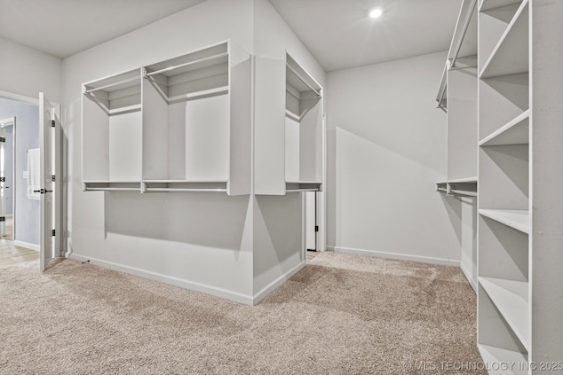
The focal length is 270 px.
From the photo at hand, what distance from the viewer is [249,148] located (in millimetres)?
2281

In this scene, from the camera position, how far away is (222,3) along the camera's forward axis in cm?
244

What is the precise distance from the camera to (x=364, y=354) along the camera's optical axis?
5.35ft

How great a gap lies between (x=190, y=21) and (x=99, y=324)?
2.74 meters

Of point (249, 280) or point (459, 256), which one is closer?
point (249, 280)

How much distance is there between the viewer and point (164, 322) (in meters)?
1.98

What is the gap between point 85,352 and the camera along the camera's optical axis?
1.64m

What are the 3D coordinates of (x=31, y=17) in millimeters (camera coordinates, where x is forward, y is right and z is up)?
(2851, -2650, 1806)

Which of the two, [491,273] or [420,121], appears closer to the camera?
[491,273]

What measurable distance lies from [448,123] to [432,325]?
5.68 ft

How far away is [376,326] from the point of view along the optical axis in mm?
1937

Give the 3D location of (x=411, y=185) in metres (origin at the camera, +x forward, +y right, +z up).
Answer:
(3.55, 1.71, 0.02)

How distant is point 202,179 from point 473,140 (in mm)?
2441

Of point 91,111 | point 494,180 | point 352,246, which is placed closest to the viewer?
point 494,180

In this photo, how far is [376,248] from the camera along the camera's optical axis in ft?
12.3

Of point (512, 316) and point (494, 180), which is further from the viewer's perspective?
point (494, 180)

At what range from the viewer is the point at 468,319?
2.02 meters

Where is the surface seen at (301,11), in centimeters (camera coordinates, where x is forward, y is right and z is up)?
(271, 20, 177)

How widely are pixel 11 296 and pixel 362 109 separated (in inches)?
173

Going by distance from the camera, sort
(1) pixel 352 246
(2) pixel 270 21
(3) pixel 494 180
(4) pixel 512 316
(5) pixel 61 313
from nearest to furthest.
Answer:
(4) pixel 512 316, (3) pixel 494 180, (5) pixel 61 313, (2) pixel 270 21, (1) pixel 352 246

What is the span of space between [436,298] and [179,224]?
8.19ft

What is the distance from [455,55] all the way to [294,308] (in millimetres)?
2525

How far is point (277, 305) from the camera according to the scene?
7.46ft
